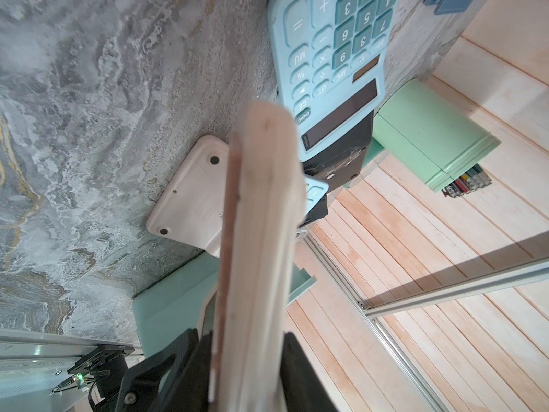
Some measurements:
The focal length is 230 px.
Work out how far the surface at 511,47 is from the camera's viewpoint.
41.2 centimeters
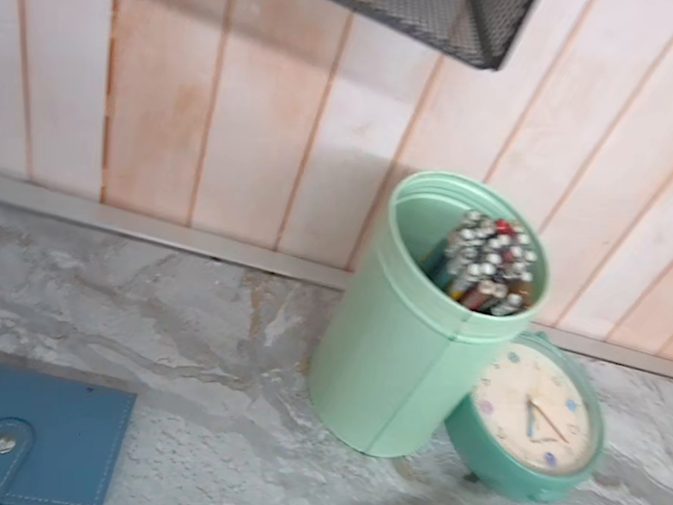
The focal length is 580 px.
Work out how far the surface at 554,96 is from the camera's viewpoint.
40.2 centimeters
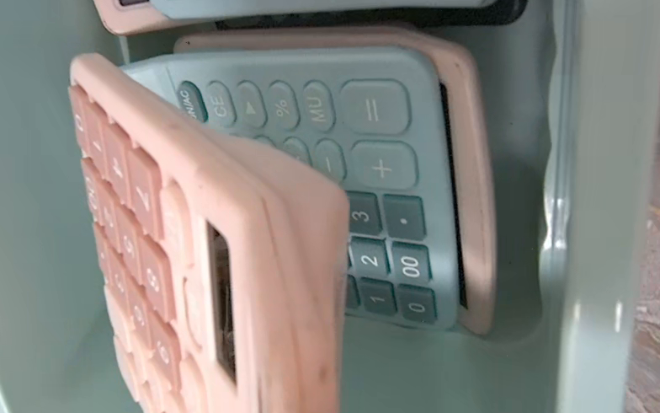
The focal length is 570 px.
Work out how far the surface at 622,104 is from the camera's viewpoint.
9.1 centimeters
